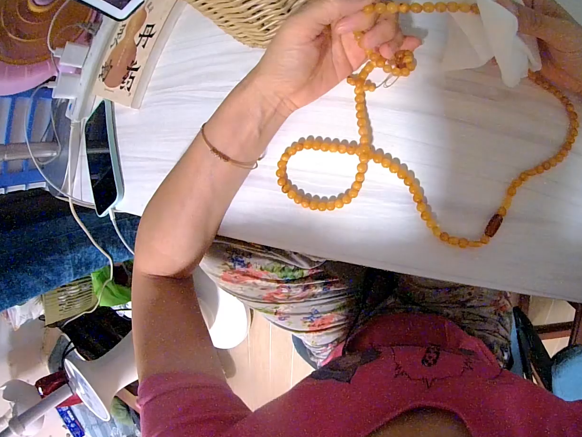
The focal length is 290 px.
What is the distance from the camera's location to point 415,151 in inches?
8.06

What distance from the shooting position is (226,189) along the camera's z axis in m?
0.25

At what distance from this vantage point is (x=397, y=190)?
8.26 inches

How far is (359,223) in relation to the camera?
22.7cm

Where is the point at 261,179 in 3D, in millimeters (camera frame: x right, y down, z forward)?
(-27, -35, 260)

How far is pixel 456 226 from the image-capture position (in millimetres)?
194

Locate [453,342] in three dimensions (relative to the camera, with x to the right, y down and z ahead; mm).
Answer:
(237, 187, 358)

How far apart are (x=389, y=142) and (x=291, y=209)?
0.323 feet

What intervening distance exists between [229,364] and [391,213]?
149.0cm

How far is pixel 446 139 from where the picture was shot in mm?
193

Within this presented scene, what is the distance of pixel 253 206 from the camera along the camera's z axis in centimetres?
26.5

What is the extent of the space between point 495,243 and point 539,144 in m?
0.09

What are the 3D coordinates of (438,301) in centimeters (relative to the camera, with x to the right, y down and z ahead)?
(22.1, 12.7, 38.9)

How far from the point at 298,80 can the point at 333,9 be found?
0.06 metres

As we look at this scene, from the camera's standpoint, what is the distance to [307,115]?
0.24m

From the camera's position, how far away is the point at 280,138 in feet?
0.82
